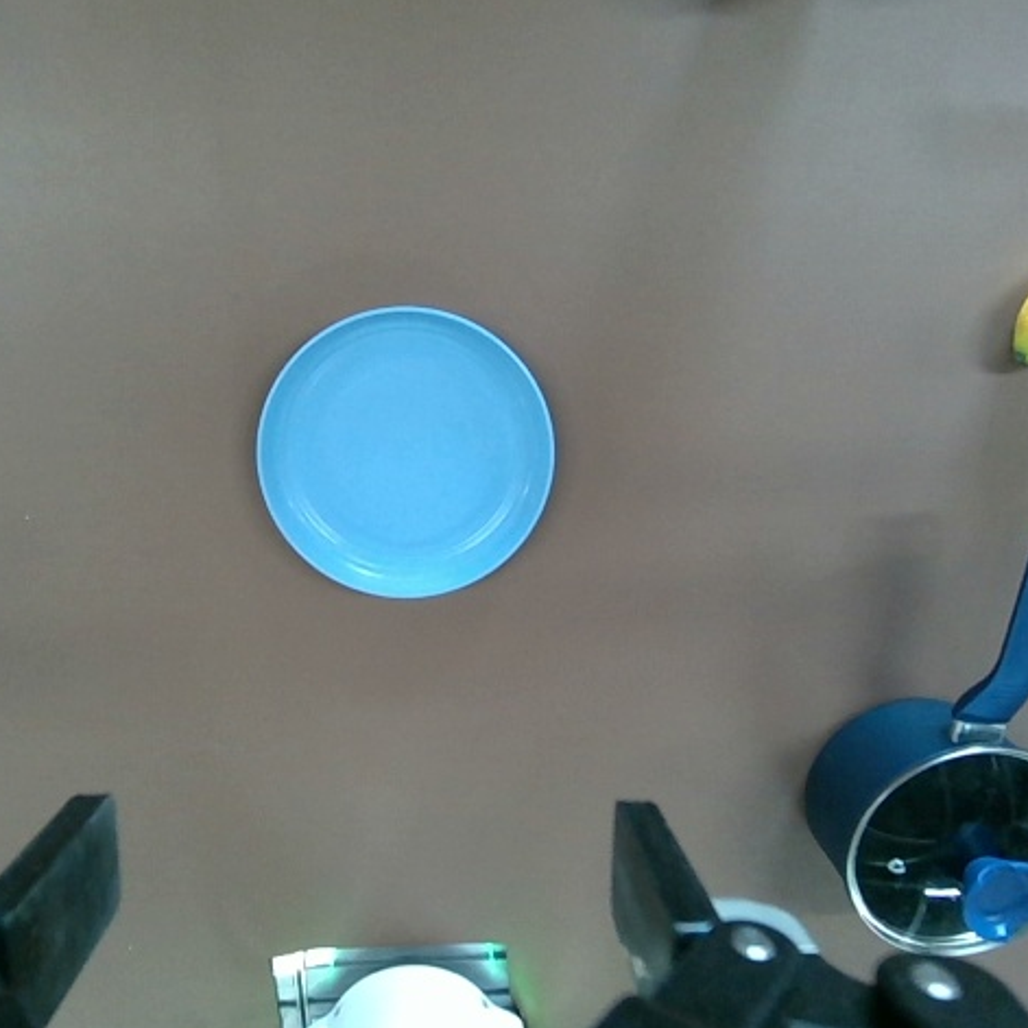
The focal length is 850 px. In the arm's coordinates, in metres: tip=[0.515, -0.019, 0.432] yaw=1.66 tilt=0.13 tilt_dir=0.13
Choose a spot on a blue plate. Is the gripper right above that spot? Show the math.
Blue plate: pixel (407, 433)
Spot straight below the gripper: (403, 448)
Offset right in the picture ~ 0.003 m
Offset up in the picture ~ 0.011 m
Picture right, in the arm's axes = (cos(yaw), sin(yaw)) = (cos(1.66), sin(1.66)) = (-0.089, 0.996)
Picture up, in the arm's axes = (-sin(yaw), cos(yaw)) = (-0.996, -0.089)
Move = offset right * picture right + offset up * picture up = 0.003 * (-0.089, 0.996) + 0.011 * (-0.996, -0.089) = (-0.011, 0.002) m
Goal = tip + move = (0.515, -0.019) + (-0.011, 0.002) = (0.504, -0.017) m
Length of the move = sqrt((-0.011)**2 + 0.002**2) = 0.011 m
Lined up (within 0.02 m)? 0.011 < 0.02, so yes
